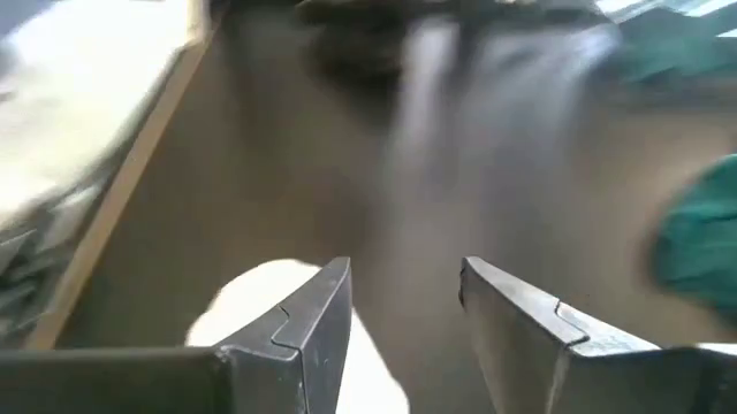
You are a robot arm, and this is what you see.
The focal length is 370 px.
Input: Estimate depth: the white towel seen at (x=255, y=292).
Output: 252 mm
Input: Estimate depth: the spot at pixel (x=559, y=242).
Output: 280 mm
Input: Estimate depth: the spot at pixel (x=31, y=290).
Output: 233 mm
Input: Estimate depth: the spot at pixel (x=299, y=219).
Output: 287 mm
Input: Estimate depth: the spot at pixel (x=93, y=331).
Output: 235 mm
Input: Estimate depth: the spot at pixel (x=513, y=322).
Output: 74 mm
